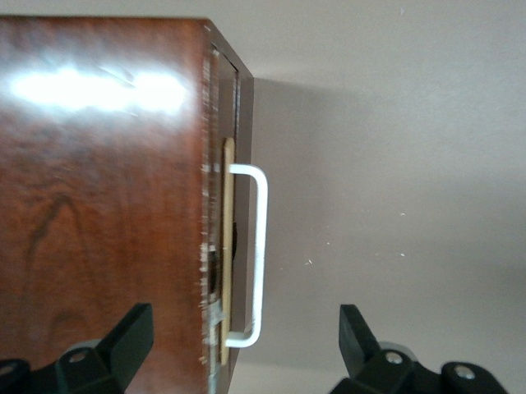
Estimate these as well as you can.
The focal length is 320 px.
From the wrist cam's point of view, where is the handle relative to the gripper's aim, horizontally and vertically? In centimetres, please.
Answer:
1.7 to the left / 7.8 down
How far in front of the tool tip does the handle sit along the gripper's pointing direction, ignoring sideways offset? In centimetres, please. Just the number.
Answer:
12.2
